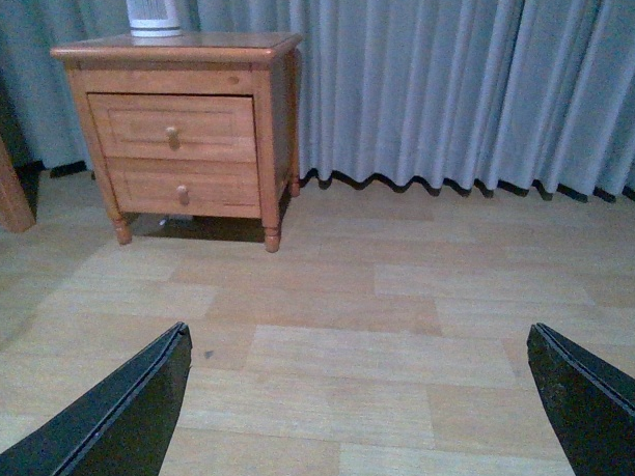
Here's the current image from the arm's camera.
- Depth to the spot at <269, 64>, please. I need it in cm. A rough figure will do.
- 85cm
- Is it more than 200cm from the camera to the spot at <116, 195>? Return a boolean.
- False
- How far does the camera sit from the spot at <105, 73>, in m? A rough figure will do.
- 0.88m
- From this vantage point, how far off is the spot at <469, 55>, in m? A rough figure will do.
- 1.16m
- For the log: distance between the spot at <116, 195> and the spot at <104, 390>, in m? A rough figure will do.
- 1.05m
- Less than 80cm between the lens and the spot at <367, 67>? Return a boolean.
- False
